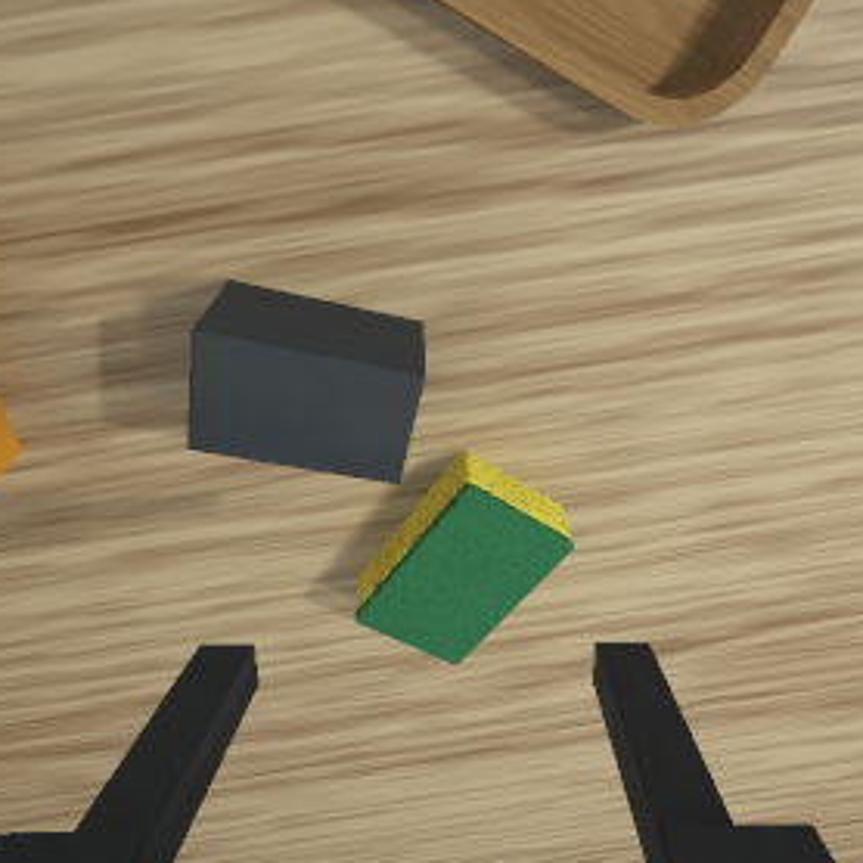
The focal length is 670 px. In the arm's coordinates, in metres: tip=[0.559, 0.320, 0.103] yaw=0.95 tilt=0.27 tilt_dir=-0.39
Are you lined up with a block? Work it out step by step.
Block: pixel (305, 383)
Where the gripper would land: (421, 389)
Error right in the picture ≈ -0.039 m
Error up in the picture ≈ 0.030 m
Picture right, in the arm's axes = (cos(yaw), sin(yaw)) = (cos(0.95), sin(0.95)) = (0.582, 0.813)
Picture up, in the arm's axes = (-sin(yaw), cos(yaw)) = (-0.813, 0.582)
Move = error right × picture right + error up × picture up = -0.039 × (0.582, 0.813) + 0.030 × (-0.813, 0.582) = (-0.047, -0.014) m
Goal = tip + move = (0.559, 0.320) + (-0.047, -0.014) = (0.512, 0.306) m
Length of the move = √((-0.047)² + (-0.014)²) = 0.049 m
Lined up (within 0.02 m)? 0.049 ≥ 0.02, so no
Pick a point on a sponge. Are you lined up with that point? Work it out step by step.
Sponge: pixel (460, 560)
Where the gripper would land: (421, 389)
Error right in the picture ≈ 0.015 m
Error up in the picture ≈ -0.071 m
Picture right, in the arm's axes = (cos(yaw), sin(yaw)) = (cos(0.95), sin(0.95)) = (0.582, 0.813)
Picture up, in the arm's axes = (-sin(yaw), cos(yaw)) = (-0.813, 0.582)
Move = error right × picture right + error up × picture up = 0.015 × (0.582, 0.813) + (-0.071) × (-0.813, 0.582) = (0.066, -0.029) m
Goal = tip + move = (0.559, 0.320) + (0.066, -0.029) = (0.625, 0.291) m
Length of the move = √(0.066² + (-0.029)²) = 0.072 m
Lined up (within 0.02 m)? 0.072 ≥ 0.02, so no
